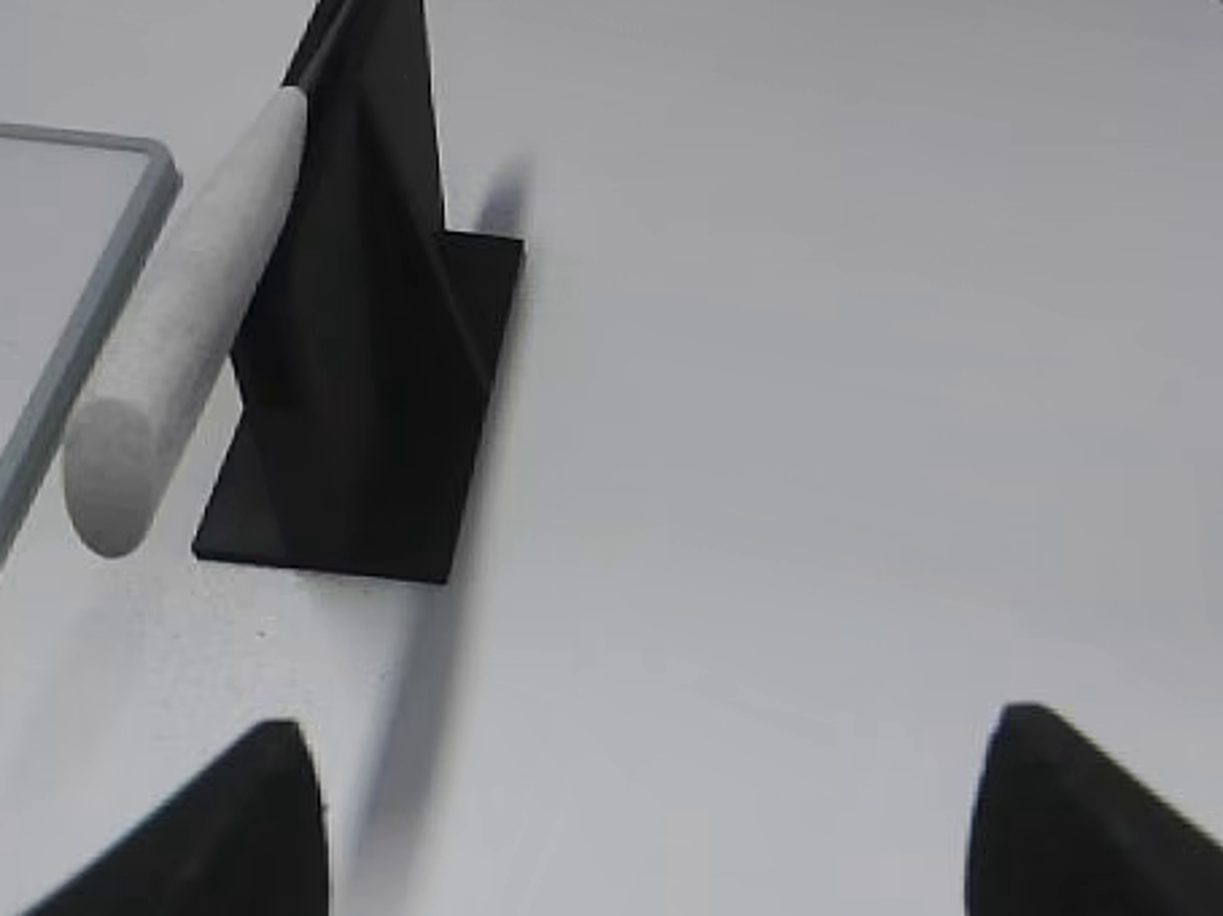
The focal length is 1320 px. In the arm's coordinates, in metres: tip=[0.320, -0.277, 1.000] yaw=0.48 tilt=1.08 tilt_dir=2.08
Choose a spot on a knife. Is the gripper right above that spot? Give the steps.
Knife: pixel (184, 354)
Where the gripper would land: below the image
Error right in the image ≈ -0.094 m
Error up in the image ≈ 0.139 m
Image right, in the arm's axes = (cos(yaw), sin(yaw)) = (cos(0.48), sin(0.48)) = (0.887, 0.462)
Image up, in the arm's axes = (-sin(yaw), cos(yaw)) = (-0.462, 0.887)
Move = error right * image right + error up * image up = -0.094 * (0.887, 0.462) + 0.139 * (-0.462, 0.887) = (-0.148, 0.080) m
New position = tip + move = (0.320, -0.277) + (-0.148, 0.080) = (0.172, -0.197) m
Distance to move = sqrt((-0.148)^2 + 0.080^2) = 0.168 m
Lined up (within 0.02 m)? 0.168 >= 0.02, so no
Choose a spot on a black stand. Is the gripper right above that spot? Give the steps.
Black stand: pixel (383, 354)
Where the gripper would land: below the image
Error right in the image ≈ -0.088 m
Error up in the image ≈ 0.245 m
Image right, in the arm's axes = (cos(yaw), sin(yaw)) = (cos(0.48), sin(0.48)) = (0.887, 0.462)
Image up, in the arm's axes = (-sin(yaw), cos(yaw)) = (-0.462, 0.887)
Move = error right * image right + error up * image up = -0.088 * (0.887, 0.462) + 0.245 * (-0.462, 0.887) = (-0.191, 0.177) m
New position = tip + move = (0.320, -0.277) + (-0.191, 0.177) = (0.129, -0.100) m
Distance to move = sqrt((-0.191)^2 + 0.177^2) = 0.260 m
Lined up (within 0.02 m)? 0.260 >= 0.02, so no
